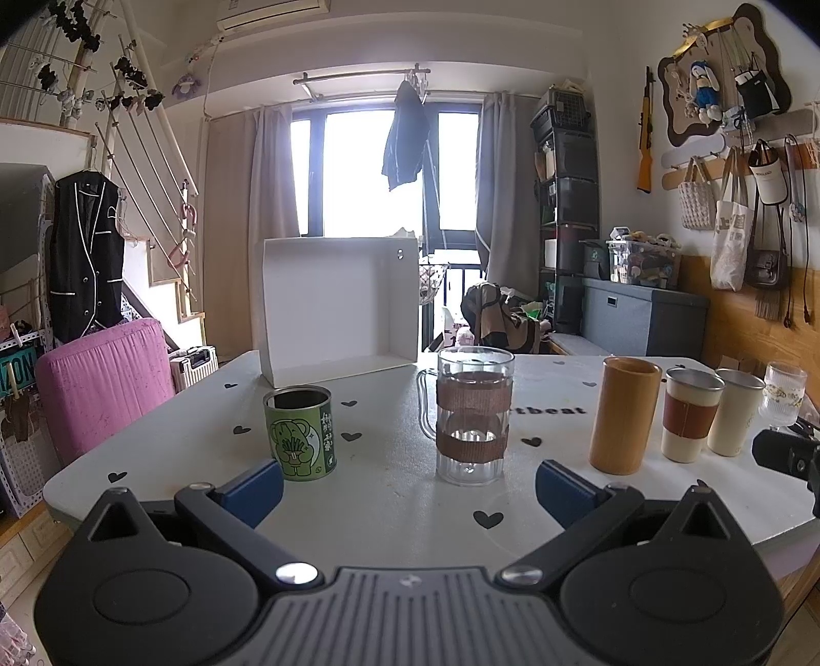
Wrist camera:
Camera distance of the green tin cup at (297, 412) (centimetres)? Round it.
36
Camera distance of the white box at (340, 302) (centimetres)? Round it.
77
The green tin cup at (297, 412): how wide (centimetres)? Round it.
7
